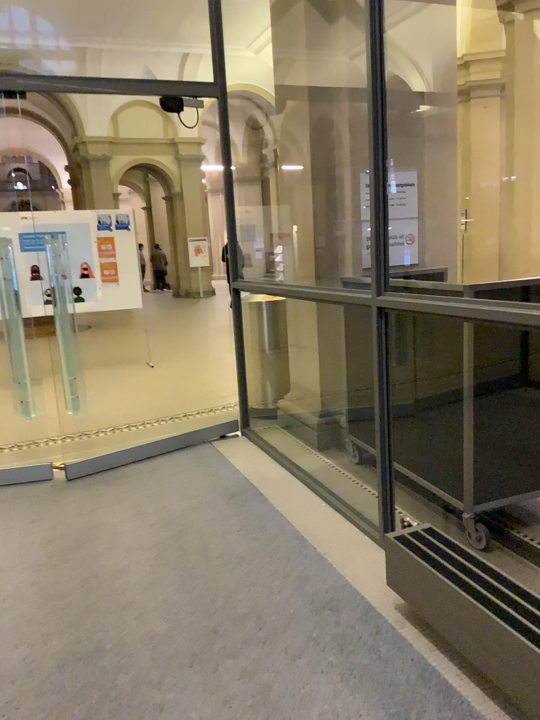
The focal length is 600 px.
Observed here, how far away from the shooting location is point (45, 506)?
340cm

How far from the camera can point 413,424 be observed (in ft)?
9.94

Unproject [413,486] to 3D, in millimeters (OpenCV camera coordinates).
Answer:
(798, 742, 3291)

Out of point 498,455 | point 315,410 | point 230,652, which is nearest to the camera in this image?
point 230,652

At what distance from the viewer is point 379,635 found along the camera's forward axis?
211 centimetres

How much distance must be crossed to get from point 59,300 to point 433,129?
2.71 metres

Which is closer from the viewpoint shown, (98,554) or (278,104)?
(98,554)

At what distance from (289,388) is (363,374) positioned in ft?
3.33

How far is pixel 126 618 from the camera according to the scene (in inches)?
90.4

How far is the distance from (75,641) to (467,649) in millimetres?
1365

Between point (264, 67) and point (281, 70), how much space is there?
289 mm

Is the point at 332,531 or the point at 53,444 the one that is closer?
the point at 332,531

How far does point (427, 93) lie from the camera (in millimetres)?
3953

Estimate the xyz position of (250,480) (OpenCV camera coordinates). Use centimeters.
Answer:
(-11, 78, 361)

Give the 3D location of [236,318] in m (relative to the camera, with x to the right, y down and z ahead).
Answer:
(-0.24, -0.25, 4.31)

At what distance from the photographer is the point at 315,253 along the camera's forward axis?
3979 millimetres

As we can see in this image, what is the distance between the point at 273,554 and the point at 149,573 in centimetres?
56

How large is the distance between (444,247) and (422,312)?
2291 mm

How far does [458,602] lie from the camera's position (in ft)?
6.08

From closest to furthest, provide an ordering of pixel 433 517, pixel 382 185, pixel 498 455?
1. pixel 382 185
2. pixel 498 455
3. pixel 433 517

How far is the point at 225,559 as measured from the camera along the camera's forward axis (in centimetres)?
269

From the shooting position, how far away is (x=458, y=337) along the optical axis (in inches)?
105

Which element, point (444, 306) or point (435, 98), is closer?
point (444, 306)
